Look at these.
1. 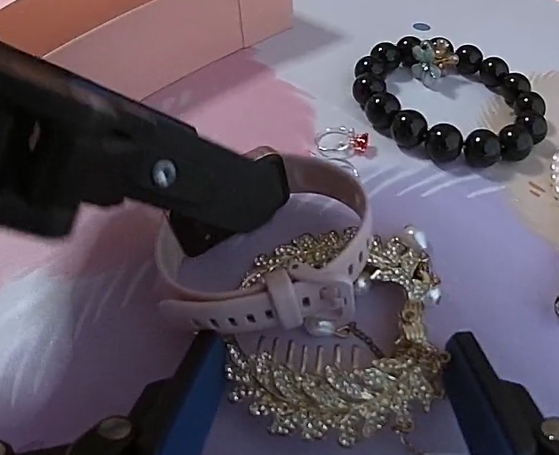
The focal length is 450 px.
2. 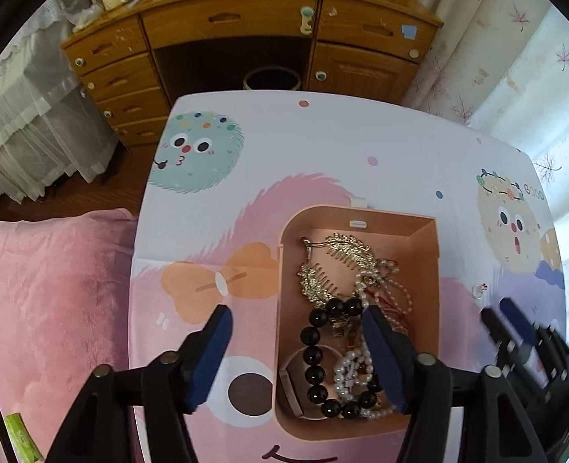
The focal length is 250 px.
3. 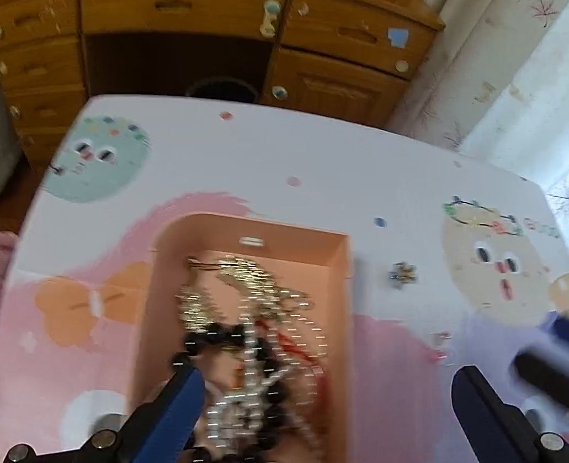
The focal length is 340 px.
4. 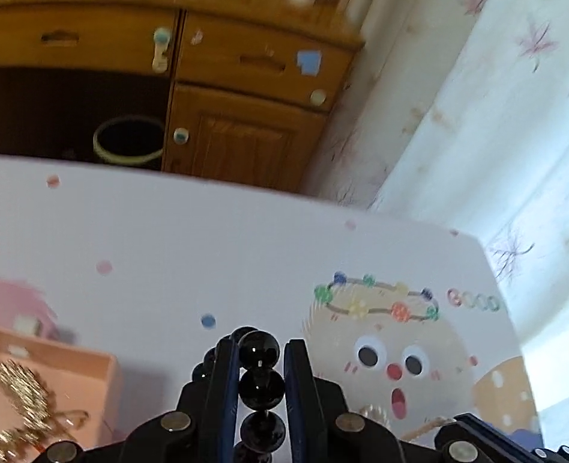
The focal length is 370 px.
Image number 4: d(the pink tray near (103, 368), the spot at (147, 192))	7.2 inches.
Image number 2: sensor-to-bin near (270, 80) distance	36.6 inches.
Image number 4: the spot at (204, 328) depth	10.1 inches.
